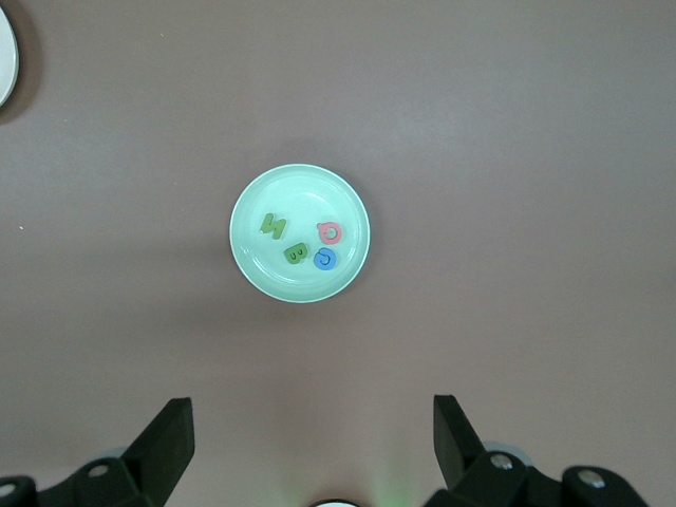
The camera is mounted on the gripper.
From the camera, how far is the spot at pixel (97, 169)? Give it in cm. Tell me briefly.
It's roughly 58.9 cm from the lens.
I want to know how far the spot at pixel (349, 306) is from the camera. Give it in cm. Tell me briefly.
The depth is 62.1 cm.
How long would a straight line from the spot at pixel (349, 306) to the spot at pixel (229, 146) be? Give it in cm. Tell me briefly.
About 29.2 cm apart.
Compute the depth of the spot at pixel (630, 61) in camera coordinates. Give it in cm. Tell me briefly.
About 55.0 cm from the camera.
